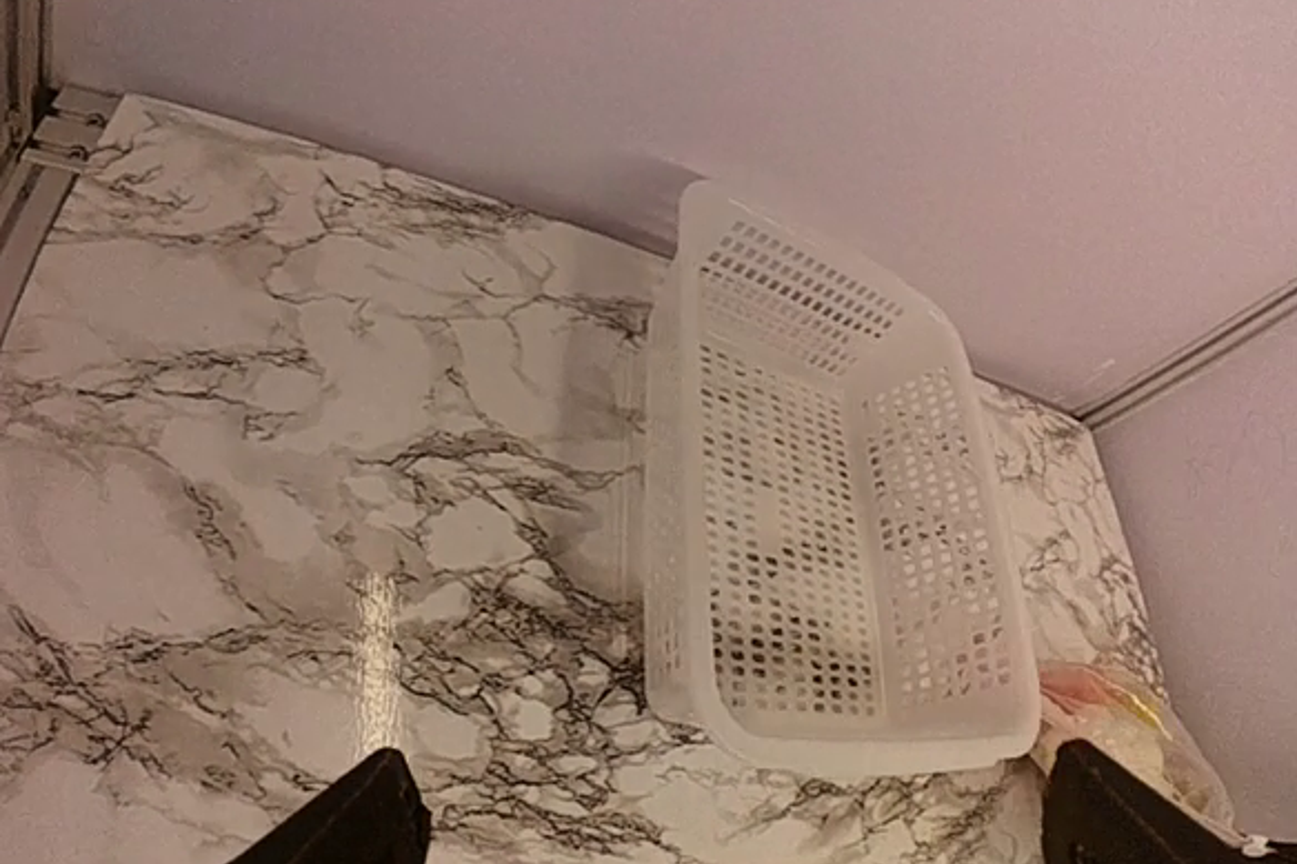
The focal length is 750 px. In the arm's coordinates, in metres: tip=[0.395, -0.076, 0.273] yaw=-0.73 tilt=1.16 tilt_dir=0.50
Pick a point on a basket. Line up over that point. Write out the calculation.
Basket: pixel (836, 620)
Where the gripper would land: (367, 819)
Gap right in the image ≈ 0.284 m
Gap up in the image ≈ 0.156 m
Image right, in the arm's axes = (cos(yaw), sin(yaw)) = (cos(-0.73), sin(-0.73)) = (0.745, -0.667)
Image up, in the arm's axes = (-sin(yaw), cos(yaw)) = (0.667, 0.745)
Move = gap right × image right + gap up × image up = 0.284 × (0.745, -0.667) + 0.156 × (0.667, 0.745) = (0.316, -0.073) m
Goal = tip + move = (0.395, -0.076) + (0.316, -0.073) = (0.711, -0.149) m
Distance to move = √(0.316² + (-0.073)²) = 0.324 m
Lined up before the move (within 0.02 m)? 0.324 ≥ 0.02, so no
